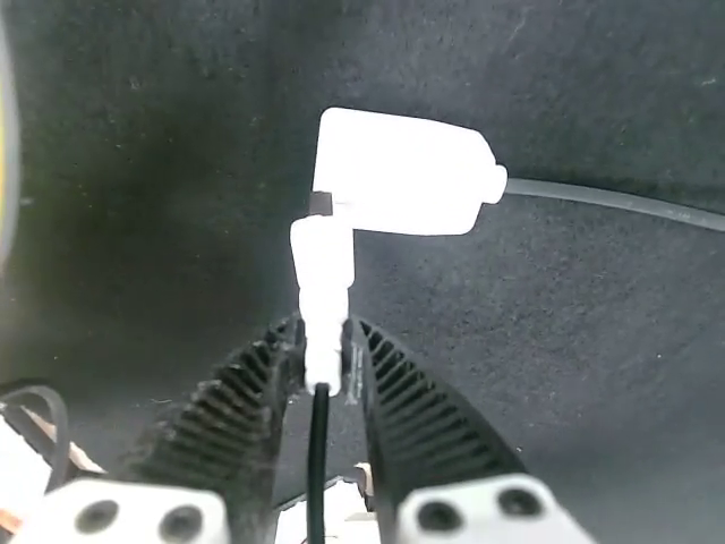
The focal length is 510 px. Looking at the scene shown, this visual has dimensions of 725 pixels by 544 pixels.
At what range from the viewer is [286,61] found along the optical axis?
142 mm

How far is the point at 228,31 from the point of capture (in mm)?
138

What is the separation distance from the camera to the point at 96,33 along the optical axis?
14.0 centimetres

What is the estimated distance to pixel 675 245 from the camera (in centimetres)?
17.2

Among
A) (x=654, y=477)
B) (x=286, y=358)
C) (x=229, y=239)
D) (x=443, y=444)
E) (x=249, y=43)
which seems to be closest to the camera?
(x=443, y=444)

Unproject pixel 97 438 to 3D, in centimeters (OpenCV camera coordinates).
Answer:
(-12.2, 8.3, 24.5)

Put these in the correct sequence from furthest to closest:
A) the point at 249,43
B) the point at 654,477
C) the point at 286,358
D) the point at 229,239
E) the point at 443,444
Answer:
1. the point at 654,477
2. the point at 229,239
3. the point at 249,43
4. the point at 286,358
5. the point at 443,444

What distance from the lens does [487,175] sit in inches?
5.77

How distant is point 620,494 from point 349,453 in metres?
0.137

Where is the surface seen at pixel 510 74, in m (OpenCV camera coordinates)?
(0.042, -0.052, 0.142)

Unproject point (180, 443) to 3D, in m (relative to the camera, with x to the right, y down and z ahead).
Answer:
(-0.030, 0.031, 0.088)

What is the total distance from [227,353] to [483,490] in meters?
0.150

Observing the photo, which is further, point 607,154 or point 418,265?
point 418,265

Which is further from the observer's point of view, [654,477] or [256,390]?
[654,477]

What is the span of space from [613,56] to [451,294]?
0.296ft

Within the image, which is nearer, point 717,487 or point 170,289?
point 170,289

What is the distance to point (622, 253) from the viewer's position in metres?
0.175

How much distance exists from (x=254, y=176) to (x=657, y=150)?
0.400 feet

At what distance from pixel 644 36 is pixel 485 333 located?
11.1 cm

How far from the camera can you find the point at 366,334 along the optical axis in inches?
5.08

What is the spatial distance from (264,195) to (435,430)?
0.101m

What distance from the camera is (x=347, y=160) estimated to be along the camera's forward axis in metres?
0.140

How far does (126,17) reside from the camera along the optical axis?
137mm
